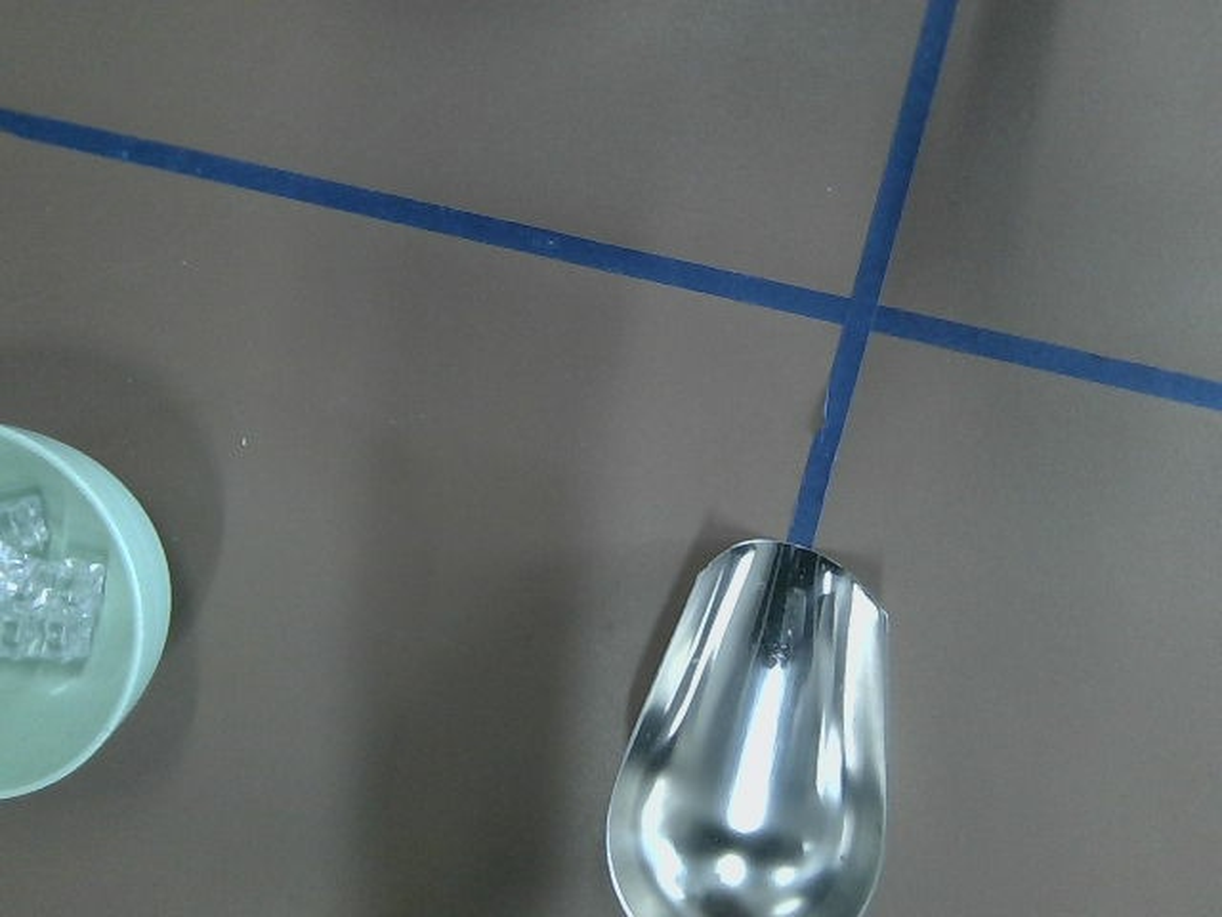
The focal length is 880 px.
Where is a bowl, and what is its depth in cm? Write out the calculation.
Position in the image: (105, 717)
Endpoints: (85, 455), (85, 763)
Size in the image = 763 - 455 = 308 px
Real size ≈ 10.9 cm
Depth = focal length × real size / size in the image = 880 × 10.9 / 308 = 31.1 cm
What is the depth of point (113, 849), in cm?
36.8
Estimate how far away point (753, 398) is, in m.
0.33
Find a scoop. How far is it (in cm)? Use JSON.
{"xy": [755, 784], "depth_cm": 31.7}
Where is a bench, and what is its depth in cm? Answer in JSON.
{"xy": [422, 383], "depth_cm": 34.1}
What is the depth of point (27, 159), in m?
0.34
